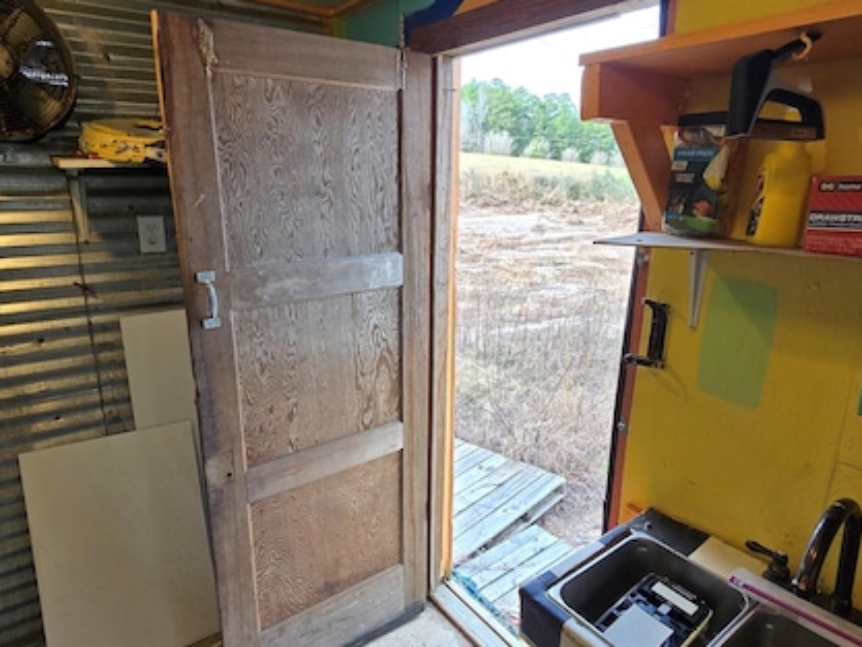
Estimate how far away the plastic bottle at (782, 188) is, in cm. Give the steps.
Endpoints: (790, 141), (769, 247)
Actual size ~ 19.4 cm
Size in the image = sqrt((790 - 769)**2 + (247 - 141)**2) = 108 px
Focal length ~ 550 px
Depth = focal length * actual size / size in the image = 550 * 19.4 / 108 = 98.8 cm
